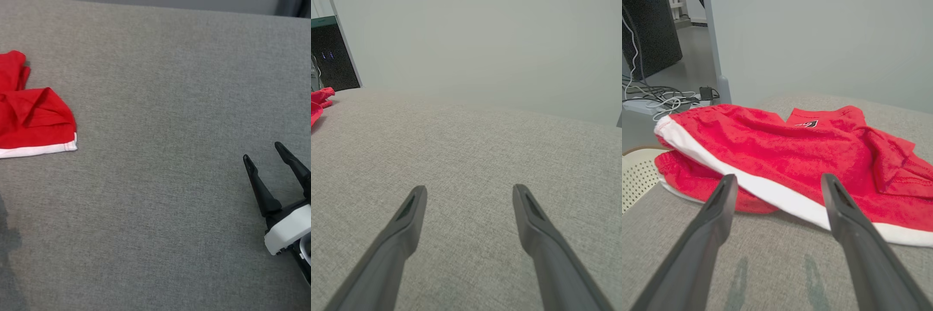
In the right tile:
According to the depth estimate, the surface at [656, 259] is 164mm from the camera.
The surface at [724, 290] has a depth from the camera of 141mm.
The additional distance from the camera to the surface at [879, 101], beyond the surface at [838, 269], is 451mm.
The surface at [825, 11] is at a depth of 531mm.
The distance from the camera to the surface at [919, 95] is 546mm.
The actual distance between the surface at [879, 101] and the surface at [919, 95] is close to 100mm.
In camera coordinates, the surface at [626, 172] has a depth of 562mm.
